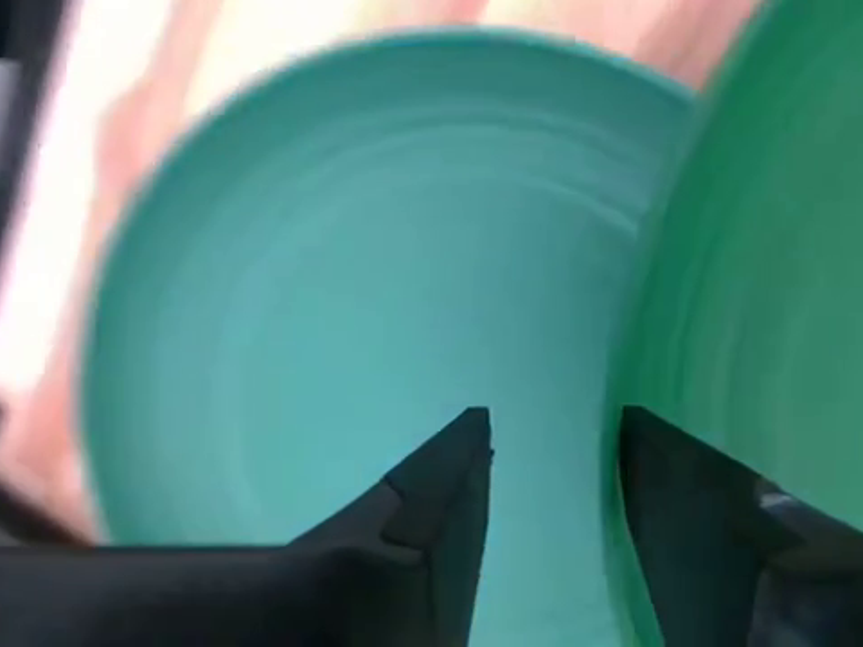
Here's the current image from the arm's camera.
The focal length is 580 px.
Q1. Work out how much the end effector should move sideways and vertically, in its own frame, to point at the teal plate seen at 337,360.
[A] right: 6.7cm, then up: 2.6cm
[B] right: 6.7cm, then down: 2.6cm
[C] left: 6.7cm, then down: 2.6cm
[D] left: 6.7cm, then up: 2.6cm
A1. [C]

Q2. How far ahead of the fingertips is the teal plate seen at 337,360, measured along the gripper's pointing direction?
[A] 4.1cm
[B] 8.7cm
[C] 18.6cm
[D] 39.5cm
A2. [B]

